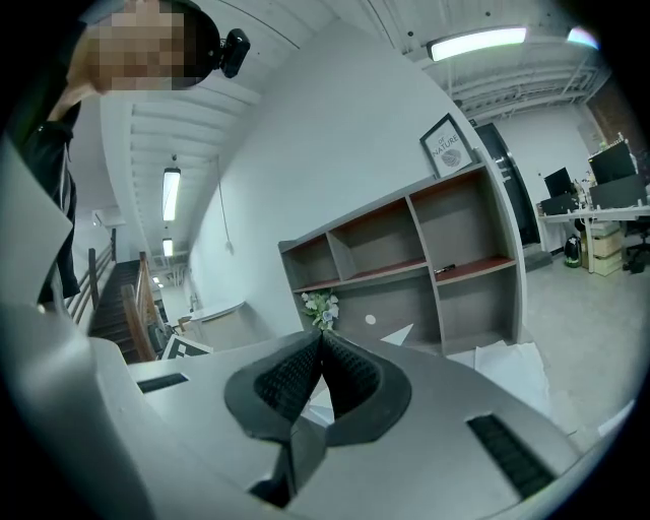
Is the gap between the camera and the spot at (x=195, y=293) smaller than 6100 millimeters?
yes
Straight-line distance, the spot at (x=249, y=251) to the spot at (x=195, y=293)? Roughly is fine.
3976 millimeters
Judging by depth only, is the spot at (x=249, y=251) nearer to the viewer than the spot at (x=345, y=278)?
no
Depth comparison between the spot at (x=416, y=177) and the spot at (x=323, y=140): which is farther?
the spot at (x=323, y=140)
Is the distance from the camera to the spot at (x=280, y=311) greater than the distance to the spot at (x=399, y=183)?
yes
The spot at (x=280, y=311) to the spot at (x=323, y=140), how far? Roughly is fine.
1127 millimeters
